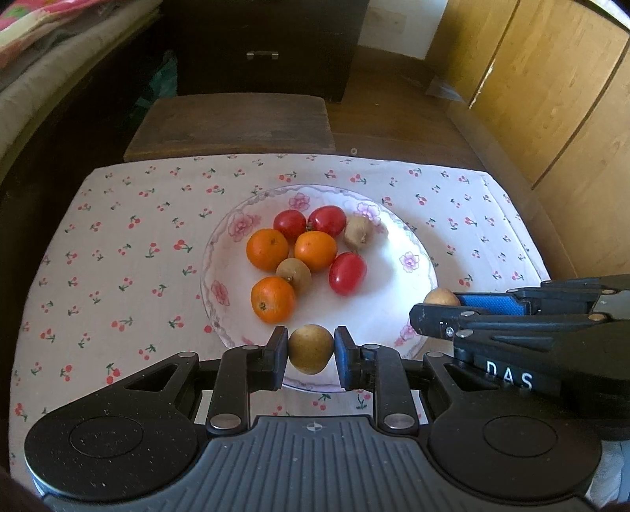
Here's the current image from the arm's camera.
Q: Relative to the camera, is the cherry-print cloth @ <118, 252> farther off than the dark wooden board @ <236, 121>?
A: no
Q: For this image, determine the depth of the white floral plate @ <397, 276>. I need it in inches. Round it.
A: 10 inches
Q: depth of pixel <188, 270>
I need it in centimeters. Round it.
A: 24 centimeters
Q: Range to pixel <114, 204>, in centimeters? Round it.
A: 26 centimeters
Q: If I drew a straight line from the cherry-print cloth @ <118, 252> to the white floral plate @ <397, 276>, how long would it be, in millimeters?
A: 259 millimeters
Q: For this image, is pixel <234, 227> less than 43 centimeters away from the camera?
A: yes
